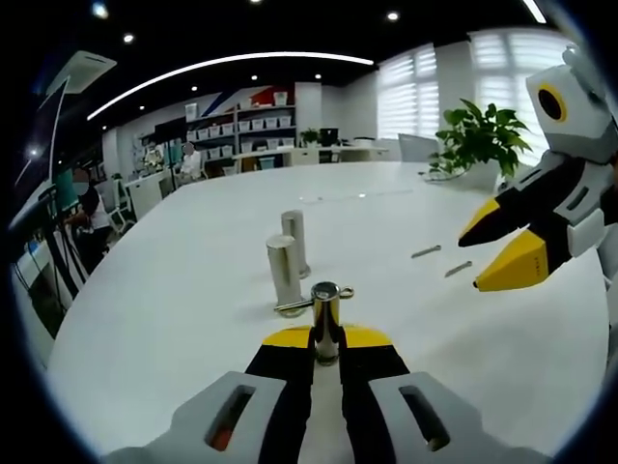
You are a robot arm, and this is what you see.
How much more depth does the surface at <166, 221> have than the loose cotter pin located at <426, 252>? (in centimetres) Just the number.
13.4
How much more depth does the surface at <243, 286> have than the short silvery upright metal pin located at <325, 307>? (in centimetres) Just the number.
9.5
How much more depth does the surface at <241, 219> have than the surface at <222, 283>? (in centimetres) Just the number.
15.8
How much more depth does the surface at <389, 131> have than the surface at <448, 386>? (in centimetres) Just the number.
349.4
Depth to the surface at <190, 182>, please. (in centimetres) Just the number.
325.4
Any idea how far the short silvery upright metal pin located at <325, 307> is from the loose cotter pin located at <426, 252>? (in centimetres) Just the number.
18.8
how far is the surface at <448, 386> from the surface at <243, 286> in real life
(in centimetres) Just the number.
19.5
